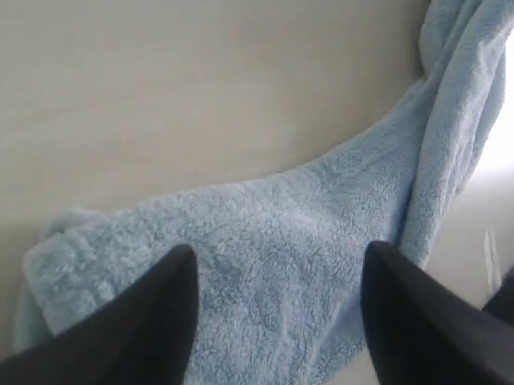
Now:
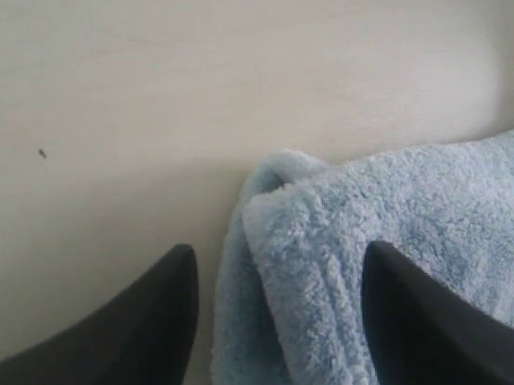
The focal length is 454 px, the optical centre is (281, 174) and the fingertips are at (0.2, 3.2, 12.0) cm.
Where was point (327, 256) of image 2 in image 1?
[97, 283]
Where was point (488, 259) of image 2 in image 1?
[261, 265]
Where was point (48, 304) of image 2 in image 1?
out of view
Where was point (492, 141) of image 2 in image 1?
[275, 176]
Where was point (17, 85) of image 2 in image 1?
out of view
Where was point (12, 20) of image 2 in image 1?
out of view
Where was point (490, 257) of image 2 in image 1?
[263, 263]
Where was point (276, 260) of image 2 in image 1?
[49, 293]
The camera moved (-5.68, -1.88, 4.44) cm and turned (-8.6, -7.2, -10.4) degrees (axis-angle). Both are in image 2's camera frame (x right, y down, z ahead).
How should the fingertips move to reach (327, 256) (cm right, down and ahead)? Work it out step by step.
In image 1: (97, 283)
Lens distortion: small
Corrected for the turn = (97, 283) rotated by (8.6, 7.2, 10.4) degrees = (154, 183)
Shift in x = 154 - 327 = -173 px
Pixels from centre = 154 - 281 = -127 px
Depth = (focal length * move right - pixels from centre * move ahead) / shift = (454 * (-5.68) - (-127) * 4.44) / (-173) = (-2578.72 - (-563.88)) / (-173) = -2014.84 / (-173) = 11.6 cm
Right of the camera = (x - centre x) * depth / focal length = (327 - 281) * 11.6 / 454 = 1.2 cm
Down from the camera = (y - centre y) * depth / focal length = (256 - 174) * 11.6 / 454 = 2.1 cm
Offset = (right, down, depth) - fingertips = (1.2, 2.1, 11.6) - (0.2, 3.2, 12.0) = (1.0, -1.1, -0.4) cm
Between the fingers? maybe
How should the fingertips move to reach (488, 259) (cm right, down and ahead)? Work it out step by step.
In image 1: (261, 265)
Lens distortion: small
Corrected for the turn = (261, 265) rotated by (8.6, 7.2, 10.4) degrees = (308, 196)
Shift in x = 308 - 488 = -180 px
Pixels from centre = 308 - 281 = 27 px
Depth = (focal length * move right - pixels from centre * move ahead) / shift = (454 * (-5.68) - 27 * 4.44) / (-180) = (-2578.72 - 119.88) / (-180) = -2698.6 / (-180) = 15.0 cm
Right of the camera = (x - centre x) * depth / focal length = (488 - 281) * 15.0 / 454 = 6.8 cm
Down from the camera = (y - centre y) * depth / focal length = (259 - 174) * 15.0 / 454 = 2.8 cm
Offset = (right, down, depth) - fingertips = (6.8, 2.8, 15.0) - (0.2, 3.2, 12.0) = (6.6, -0.4, 3.0) cm
Between the fingers? no
